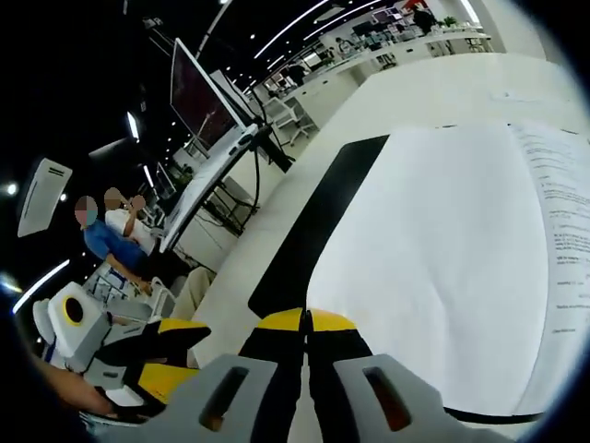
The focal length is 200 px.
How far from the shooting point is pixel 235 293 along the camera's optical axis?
265 millimetres

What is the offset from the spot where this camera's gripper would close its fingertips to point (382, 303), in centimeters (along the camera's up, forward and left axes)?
(0.3, 0.7, -5.7)

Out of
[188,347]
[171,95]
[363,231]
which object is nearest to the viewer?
[188,347]

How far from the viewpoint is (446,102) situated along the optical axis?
22.8cm

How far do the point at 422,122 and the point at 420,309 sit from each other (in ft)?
0.940

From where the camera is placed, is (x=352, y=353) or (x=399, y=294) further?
(x=399, y=294)

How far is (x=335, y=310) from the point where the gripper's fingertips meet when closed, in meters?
0.039

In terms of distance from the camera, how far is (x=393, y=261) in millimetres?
149

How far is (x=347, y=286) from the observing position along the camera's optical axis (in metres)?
0.163

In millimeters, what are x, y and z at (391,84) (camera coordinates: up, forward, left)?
(443, 443, -278)

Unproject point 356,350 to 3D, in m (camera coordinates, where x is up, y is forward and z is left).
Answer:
(-0.053, 0.068, -0.023)

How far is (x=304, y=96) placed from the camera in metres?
2.209

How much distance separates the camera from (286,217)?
308 mm

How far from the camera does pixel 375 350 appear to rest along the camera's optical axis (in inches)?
4.37

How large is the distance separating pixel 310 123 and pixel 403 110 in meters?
2.805

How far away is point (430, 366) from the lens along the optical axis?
0.078 m

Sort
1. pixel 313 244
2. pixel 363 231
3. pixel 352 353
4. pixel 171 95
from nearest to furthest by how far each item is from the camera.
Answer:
pixel 352 353
pixel 363 231
pixel 313 244
pixel 171 95

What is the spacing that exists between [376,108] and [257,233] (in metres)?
0.389

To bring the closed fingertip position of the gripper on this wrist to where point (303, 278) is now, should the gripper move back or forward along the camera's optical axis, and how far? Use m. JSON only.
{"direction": "forward", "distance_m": 0.079}

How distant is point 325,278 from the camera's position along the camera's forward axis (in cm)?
18.3

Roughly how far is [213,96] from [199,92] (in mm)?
56

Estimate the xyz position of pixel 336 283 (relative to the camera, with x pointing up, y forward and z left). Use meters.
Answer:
(-0.053, 0.172, -0.031)

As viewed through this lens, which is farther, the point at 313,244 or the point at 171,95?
the point at 171,95

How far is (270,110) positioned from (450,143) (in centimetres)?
315.3

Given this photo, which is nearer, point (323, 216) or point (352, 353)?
point (352, 353)

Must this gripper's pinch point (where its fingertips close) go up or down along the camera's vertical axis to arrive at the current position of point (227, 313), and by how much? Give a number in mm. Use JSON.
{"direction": "down", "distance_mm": 64}

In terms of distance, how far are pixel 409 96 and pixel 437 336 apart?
465 millimetres
